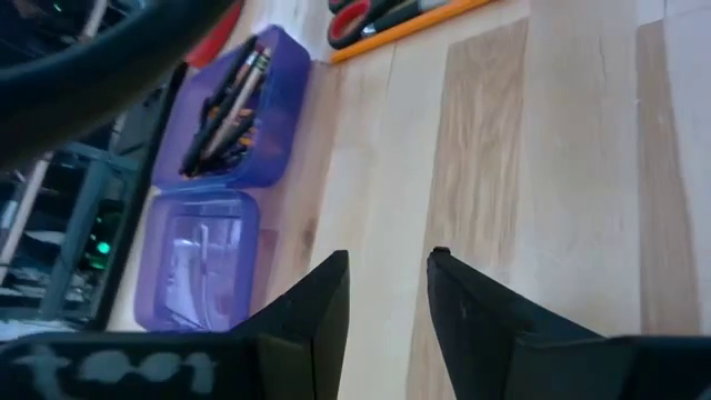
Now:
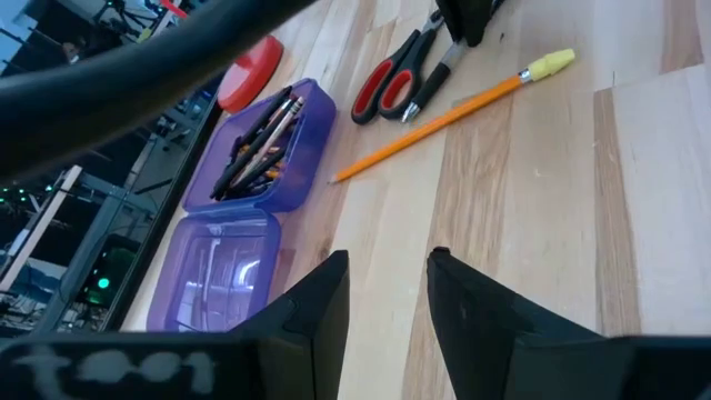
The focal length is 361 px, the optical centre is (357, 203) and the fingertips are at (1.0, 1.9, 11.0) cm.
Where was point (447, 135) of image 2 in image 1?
[443, 92]
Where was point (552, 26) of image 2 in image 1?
out of view
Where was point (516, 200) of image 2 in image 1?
[532, 177]
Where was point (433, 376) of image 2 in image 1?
[438, 373]
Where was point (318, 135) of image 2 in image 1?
[290, 94]
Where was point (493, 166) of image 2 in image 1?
[502, 133]
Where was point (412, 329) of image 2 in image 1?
[414, 325]
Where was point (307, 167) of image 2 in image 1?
[282, 134]
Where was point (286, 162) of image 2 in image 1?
[258, 129]
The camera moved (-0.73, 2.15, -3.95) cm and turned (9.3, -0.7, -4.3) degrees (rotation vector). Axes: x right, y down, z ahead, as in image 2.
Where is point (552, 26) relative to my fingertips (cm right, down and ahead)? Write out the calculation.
In image 1: out of view, so can't triangulate
Depth: about 23.7 cm
Right of the camera: about 13.0 cm
Down from the camera: about -11.8 cm
Offset = (right, down, depth) - fingertips = (13.0, -11.8, 23.7) - (1.0, 1.9, 11.0) = (12.0, -13.7, 12.7) cm
If I closed now, would that point be between the fingertips? no
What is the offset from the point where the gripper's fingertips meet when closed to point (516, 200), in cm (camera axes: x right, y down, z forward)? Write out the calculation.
In image 1: (532, 177)
Lens distortion: small
With the camera's turn undone = (532, 177) rotated by (-9.3, 0.7, 4.3) degrees = (538, 249)
Parallax in y = 249 - 200 = 49 px
Pixels from centre = 249 - 203 = 46 px
Depth = (focal length * move down - pixels from centre * move ahead) / parallax = (361 * 2.15 - 46 * (-3.95)) / 49 = (776.15 - (-181.7)) / 49 = 957.85 / 49 = 19.5 cm
Right of the camera = (x - centre x) * depth / focal length = (516 - 357) * 19.5 / 361 = 8.6 cm
Down from the camera = (y - centre y) * depth / focal length = (200 - 203) * 19.5 / 361 = -0.2 cm
Offset = (right, down, depth) - fingertips = (8.6, -0.2, 19.5) - (1.0, 1.9, 11.0) = (7.6, -2.1, 8.5) cm
If I closed now, would that point be between the fingertips? no
